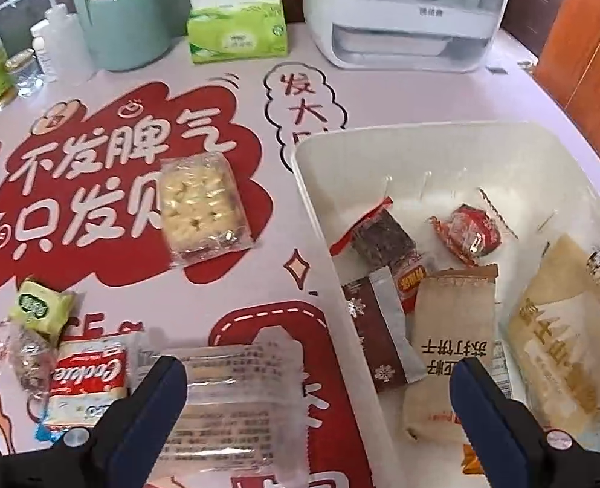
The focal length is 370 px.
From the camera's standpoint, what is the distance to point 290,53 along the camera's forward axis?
18.45 inches

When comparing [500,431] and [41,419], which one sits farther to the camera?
[41,419]

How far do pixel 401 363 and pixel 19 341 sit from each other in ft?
0.92

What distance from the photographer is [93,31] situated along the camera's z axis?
0.40 meters

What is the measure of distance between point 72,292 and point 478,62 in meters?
0.57

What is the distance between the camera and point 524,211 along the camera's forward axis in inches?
12.51

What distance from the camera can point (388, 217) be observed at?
0.28 meters

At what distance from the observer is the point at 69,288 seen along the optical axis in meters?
0.27

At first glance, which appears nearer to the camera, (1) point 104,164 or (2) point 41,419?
(2) point 41,419

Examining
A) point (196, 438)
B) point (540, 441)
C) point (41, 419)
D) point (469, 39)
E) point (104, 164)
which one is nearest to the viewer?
point (540, 441)

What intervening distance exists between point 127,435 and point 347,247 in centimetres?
23.0

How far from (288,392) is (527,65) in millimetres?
2610

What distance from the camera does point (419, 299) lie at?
0.25 m

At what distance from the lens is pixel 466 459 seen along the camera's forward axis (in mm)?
199

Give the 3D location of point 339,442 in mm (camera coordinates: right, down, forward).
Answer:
(25, 130, 218)

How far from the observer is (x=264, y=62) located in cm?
45.4

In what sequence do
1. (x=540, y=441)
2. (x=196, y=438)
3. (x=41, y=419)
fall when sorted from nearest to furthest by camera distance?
1. (x=540, y=441)
2. (x=196, y=438)
3. (x=41, y=419)

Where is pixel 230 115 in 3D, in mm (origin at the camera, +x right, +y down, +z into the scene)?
(-77, -141, 389)

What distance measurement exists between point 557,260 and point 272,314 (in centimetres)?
20.3

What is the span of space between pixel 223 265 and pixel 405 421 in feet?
0.58

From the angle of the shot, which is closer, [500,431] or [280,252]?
[500,431]

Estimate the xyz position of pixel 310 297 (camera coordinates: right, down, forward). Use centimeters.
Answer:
(0.8, 4.0, 27.5)

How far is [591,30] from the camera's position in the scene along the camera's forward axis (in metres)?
1.18
